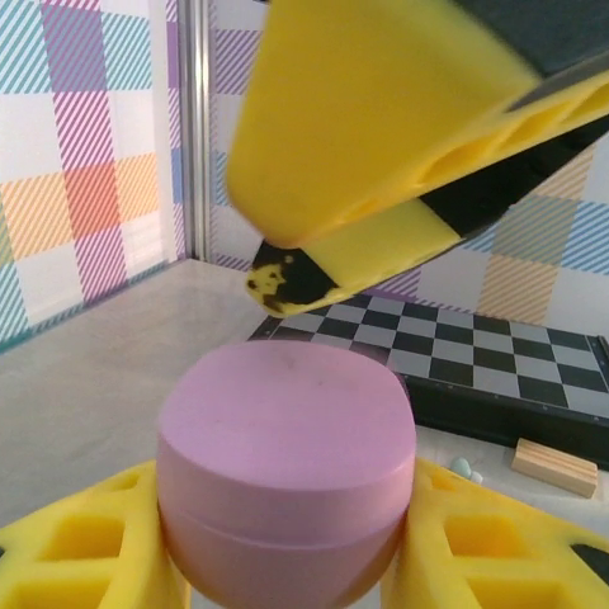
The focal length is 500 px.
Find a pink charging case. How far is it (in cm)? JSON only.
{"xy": [286, 466], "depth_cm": 6.1}
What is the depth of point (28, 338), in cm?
60.1
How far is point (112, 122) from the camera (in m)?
0.66
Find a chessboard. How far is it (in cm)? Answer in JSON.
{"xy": [500, 381], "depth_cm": 45.8}
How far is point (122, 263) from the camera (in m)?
0.73
